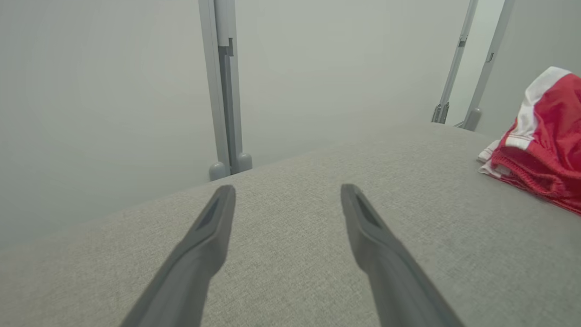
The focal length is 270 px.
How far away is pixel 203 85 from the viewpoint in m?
0.545

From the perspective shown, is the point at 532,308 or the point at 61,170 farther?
the point at 61,170

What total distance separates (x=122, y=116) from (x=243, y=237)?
0.388 meters

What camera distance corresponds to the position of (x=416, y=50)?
0.920 metres

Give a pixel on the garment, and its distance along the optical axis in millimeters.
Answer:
(568,150), 297 millimeters

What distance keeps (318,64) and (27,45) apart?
0.565 metres

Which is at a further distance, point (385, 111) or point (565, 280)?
point (385, 111)

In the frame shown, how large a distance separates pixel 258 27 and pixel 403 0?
1.637 feet

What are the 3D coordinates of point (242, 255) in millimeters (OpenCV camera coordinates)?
(-38, 74, 208)

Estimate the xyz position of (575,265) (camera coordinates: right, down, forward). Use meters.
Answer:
(0.237, 0.085, 0.204)

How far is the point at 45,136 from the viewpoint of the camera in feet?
1.363

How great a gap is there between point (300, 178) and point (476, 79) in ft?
3.661

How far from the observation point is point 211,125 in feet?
1.937

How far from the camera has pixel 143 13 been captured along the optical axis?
438 millimetres

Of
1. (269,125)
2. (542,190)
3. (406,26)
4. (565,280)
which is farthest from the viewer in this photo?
(406,26)

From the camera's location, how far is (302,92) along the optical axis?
2.328 ft

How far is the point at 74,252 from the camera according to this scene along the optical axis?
222 mm

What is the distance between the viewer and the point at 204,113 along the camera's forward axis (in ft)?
1.869
